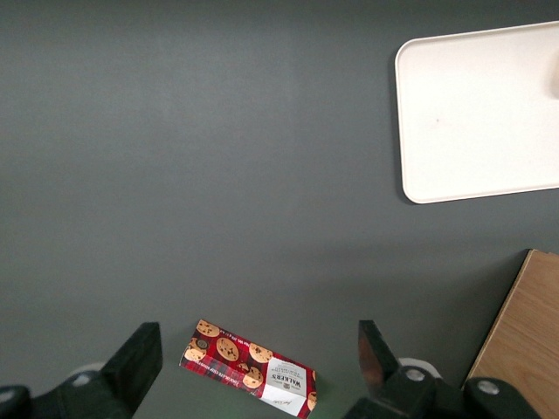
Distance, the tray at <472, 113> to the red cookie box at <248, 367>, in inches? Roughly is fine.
23 inches.
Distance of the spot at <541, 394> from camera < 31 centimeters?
No.
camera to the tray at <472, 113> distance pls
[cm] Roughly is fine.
56 centimeters.
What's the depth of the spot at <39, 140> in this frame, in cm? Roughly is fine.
57 centimeters.
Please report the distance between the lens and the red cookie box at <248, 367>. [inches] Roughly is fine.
23 inches.
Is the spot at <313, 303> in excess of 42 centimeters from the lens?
Yes.
